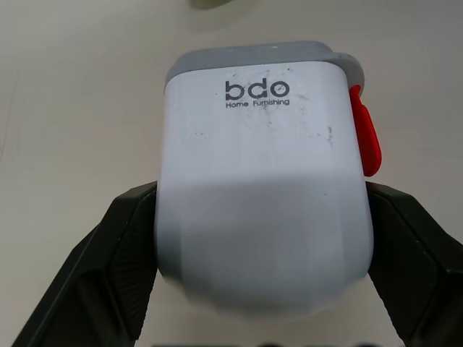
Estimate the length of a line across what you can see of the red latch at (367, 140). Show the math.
Actual size ≈ 3.1 cm
Edges: (358, 85), (374, 174)
Size in the image = √((374 − 358)² + (174 − 85)²) = 90 px
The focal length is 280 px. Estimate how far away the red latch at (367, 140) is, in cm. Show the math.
Depth = focal length × actual size / size in the image = 280 × 3.1 / 90 = 9.6 cm
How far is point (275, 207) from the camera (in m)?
0.072
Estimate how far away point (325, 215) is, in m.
0.071
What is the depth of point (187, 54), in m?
0.095
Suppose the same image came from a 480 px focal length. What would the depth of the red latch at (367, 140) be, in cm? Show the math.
Depth = focal length × actual size / size in the image = 480 × 3.1 / 90 = 16.5 cm
